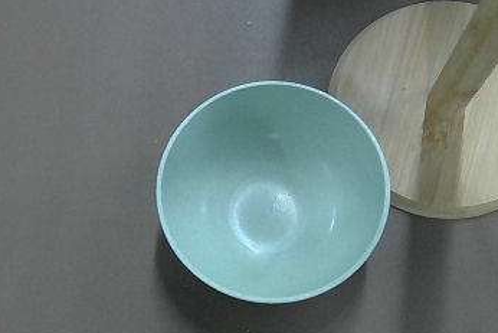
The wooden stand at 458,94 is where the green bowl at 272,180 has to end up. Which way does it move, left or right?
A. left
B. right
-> B.
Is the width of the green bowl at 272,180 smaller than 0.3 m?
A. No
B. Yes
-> B.
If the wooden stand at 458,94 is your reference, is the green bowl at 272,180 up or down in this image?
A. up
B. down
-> B.
